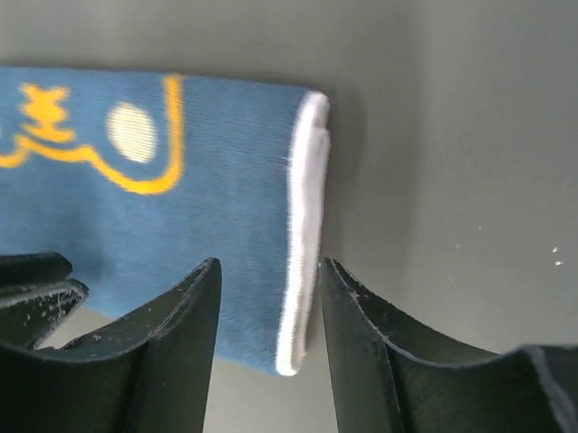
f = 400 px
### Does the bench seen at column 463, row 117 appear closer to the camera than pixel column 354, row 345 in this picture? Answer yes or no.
No

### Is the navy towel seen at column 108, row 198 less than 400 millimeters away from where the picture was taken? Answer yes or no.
Yes

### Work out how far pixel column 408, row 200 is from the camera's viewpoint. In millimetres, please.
Estimated at 166 millimeters.

